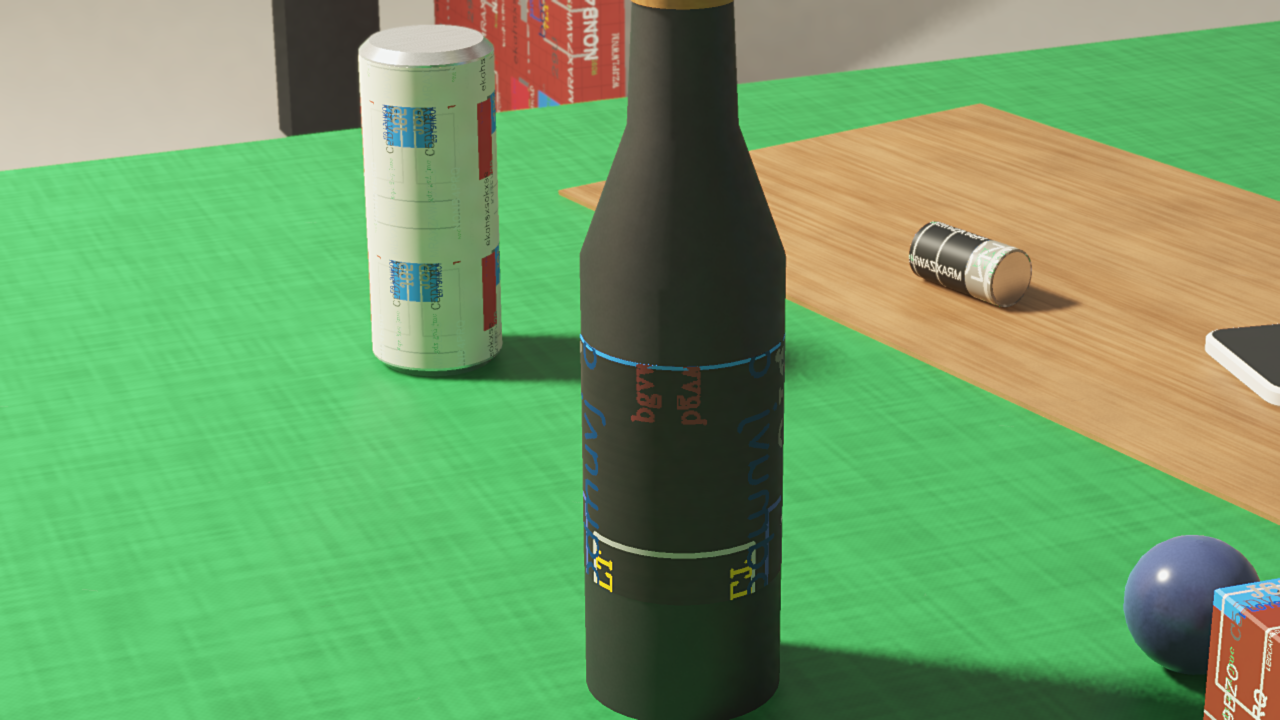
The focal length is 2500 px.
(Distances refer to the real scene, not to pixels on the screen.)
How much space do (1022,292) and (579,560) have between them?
309 millimetres

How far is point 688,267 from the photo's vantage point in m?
0.697

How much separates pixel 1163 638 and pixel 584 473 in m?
0.182

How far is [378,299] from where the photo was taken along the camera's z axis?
1.007 m

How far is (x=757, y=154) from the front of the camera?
4.237ft

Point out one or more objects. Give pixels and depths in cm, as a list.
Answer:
- can (432, 198): 97.9 cm
- battery (970, 264): 107.3 cm

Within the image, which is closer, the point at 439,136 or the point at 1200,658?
the point at 1200,658

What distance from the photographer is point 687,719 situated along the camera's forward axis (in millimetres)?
746

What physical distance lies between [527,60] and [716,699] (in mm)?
2811

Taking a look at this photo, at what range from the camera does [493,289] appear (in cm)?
101.0

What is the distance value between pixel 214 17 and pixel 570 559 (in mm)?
3712

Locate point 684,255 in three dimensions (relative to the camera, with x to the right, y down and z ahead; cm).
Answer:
(1.2, -2.9, 69.6)

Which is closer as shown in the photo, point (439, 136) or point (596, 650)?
point (596, 650)

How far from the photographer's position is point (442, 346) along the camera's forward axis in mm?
1002

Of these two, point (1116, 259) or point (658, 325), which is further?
point (1116, 259)

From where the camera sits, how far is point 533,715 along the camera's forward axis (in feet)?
2.470

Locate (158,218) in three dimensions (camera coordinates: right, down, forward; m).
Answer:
(-0.232, -0.068, 1.205)

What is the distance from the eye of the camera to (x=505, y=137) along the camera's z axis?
1.331 m
